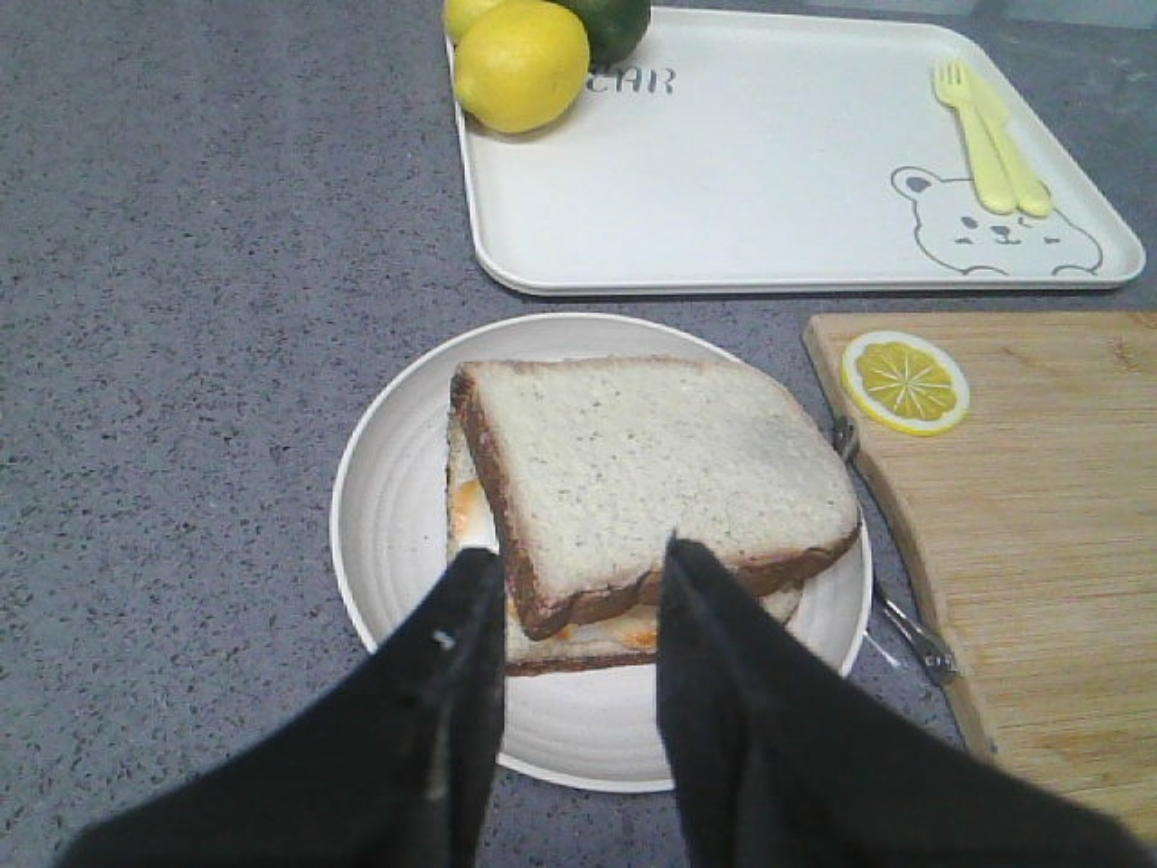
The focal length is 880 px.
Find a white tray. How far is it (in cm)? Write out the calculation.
Position in the image: (760, 181)
Endpoints: (462, 153), (1064, 147)
Span in pixels = √((1064 - 462)² + (153 - 147)²) = 602 px
Physical span ≈ 37.6 cm
Distance = focal length · physical span / span in pixels = 880 · 37.6 / 602 = 55.0 cm
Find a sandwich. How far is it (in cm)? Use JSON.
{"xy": [606, 633], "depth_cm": 30.2}
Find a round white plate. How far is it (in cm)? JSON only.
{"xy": [389, 525], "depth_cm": 33.1}
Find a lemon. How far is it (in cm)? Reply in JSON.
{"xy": [521, 62], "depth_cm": 46.6}
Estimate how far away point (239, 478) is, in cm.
34.3
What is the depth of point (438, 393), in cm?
36.3
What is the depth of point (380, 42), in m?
0.549
